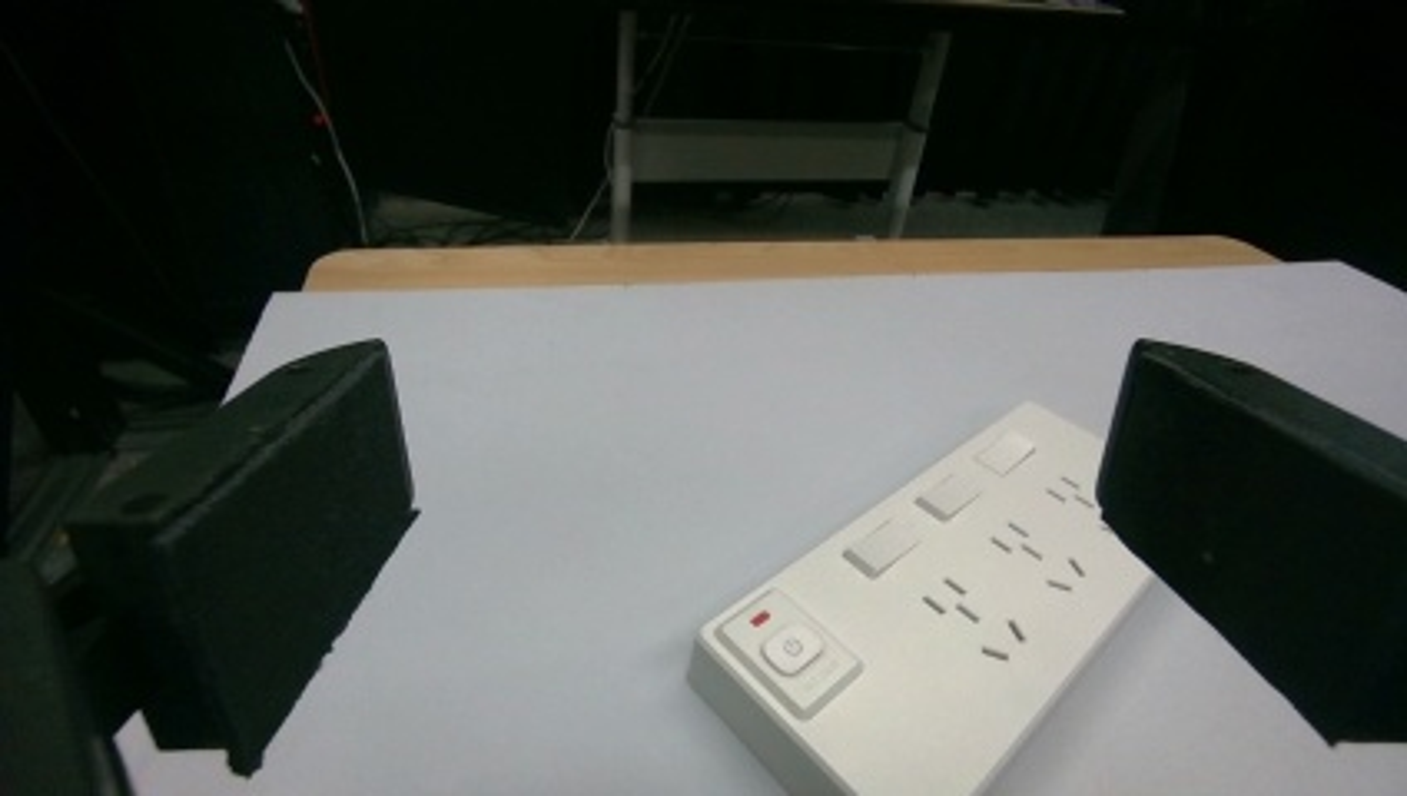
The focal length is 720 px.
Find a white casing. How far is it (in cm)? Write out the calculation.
Location: (930, 625)
Opposite edges: (864, 517), (1019, 741)
Apparent size = √((1019 − 864)² + (741 − 517)²) = 272 px
Real size ≈ 8.9 cm
Distance from the camera = focal length × real size ÷ apparent size = 720 × 8.9 ÷ 272 = 23.6 cm
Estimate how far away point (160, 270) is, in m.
1.250
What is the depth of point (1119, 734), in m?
0.234
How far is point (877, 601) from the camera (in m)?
0.242
